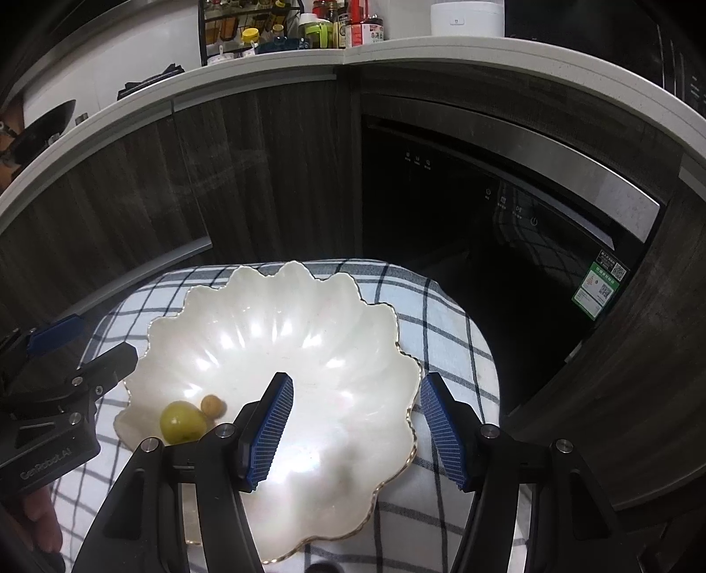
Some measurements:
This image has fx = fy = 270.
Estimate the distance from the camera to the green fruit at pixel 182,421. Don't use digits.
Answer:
One hundred eighty-three millimetres
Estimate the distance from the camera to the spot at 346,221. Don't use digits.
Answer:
Seven hundred sixty-six millimetres
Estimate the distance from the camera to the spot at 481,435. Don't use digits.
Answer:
Sixty-eight millimetres
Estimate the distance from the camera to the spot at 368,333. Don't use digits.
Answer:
Two hundred fifty-one millimetres
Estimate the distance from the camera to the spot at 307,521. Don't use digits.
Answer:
One hundred forty-three millimetres
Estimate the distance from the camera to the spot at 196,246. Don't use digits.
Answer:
Five hundred seventy-seven millimetres
